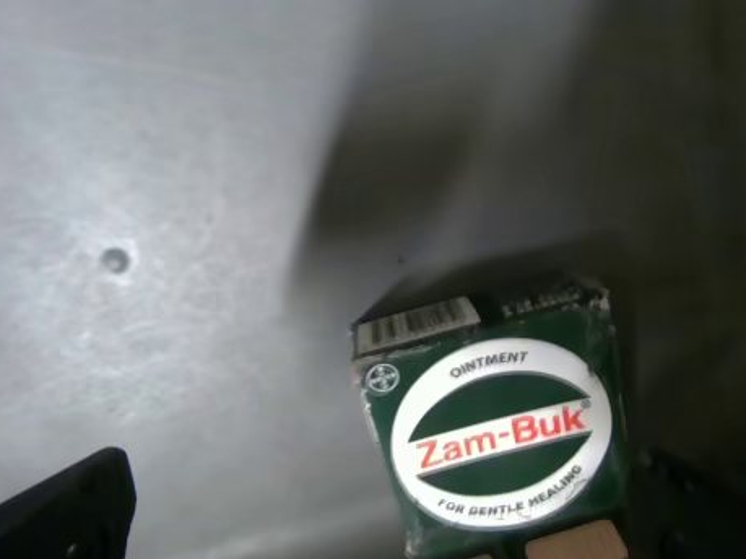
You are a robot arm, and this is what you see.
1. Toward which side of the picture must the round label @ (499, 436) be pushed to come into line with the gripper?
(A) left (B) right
A
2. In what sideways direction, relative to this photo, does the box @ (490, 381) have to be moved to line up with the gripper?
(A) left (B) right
A
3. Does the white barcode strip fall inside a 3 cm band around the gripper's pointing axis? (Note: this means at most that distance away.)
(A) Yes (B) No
A
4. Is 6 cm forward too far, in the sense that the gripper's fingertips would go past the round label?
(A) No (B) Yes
B
